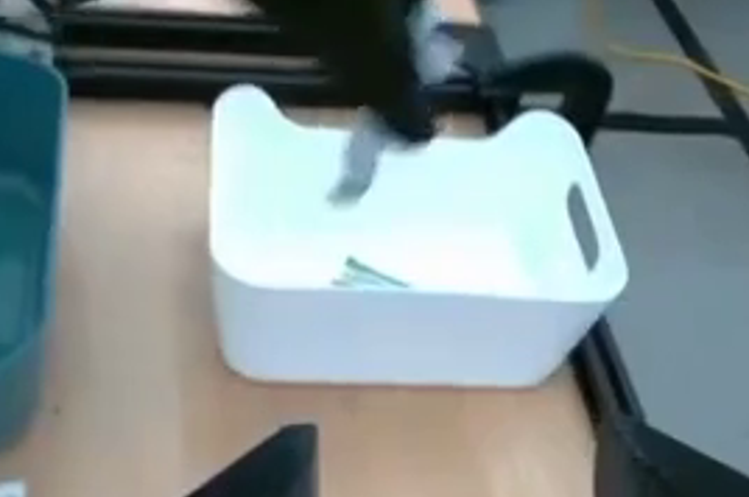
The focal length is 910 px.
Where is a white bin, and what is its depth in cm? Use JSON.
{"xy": [479, 224], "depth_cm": 53.2}
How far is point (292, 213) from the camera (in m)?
0.51
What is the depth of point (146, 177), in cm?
52.9
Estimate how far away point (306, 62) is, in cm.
60.3
